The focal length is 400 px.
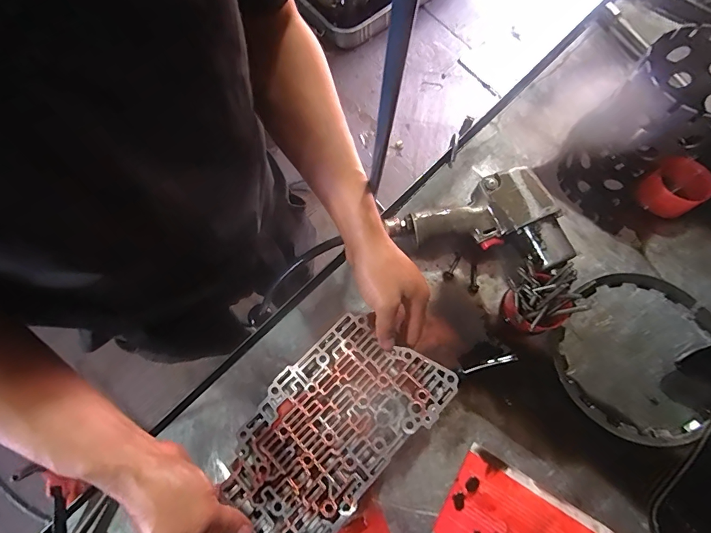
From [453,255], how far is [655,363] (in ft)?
0.88

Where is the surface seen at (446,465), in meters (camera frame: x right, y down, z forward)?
(0.101, 0.222, 0.469)

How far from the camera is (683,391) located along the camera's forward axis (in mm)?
487

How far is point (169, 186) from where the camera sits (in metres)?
0.29

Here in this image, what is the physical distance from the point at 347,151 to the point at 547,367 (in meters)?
0.36

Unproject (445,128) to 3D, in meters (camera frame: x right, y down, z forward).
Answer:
(0.346, -0.537, 1.545)

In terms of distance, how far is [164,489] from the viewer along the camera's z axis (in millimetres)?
327

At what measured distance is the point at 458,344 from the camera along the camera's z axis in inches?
20.48

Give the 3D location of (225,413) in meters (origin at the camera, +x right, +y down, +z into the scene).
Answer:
(-0.153, 0.170, 0.475)

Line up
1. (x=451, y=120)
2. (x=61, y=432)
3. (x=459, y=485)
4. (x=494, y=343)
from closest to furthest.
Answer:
(x=61, y=432)
(x=459, y=485)
(x=494, y=343)
(x=451, y=120)

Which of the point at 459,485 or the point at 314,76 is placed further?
the point at 459,485

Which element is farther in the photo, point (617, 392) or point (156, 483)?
point (617, 392)

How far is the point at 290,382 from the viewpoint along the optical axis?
424mm

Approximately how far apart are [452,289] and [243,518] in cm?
34.5

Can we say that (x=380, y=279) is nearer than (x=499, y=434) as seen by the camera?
Yes

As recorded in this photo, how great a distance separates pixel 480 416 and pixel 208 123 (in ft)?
1.41

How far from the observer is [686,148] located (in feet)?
1.66

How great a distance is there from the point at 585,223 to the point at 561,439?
277mm

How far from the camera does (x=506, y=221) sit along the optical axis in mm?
495

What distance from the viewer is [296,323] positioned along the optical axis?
501 millimetres

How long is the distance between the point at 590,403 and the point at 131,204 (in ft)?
1.72

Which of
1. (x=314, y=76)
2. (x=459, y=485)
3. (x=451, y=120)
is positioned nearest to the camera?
(x=314, y=76)

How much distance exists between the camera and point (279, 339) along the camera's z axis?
0.49 metres
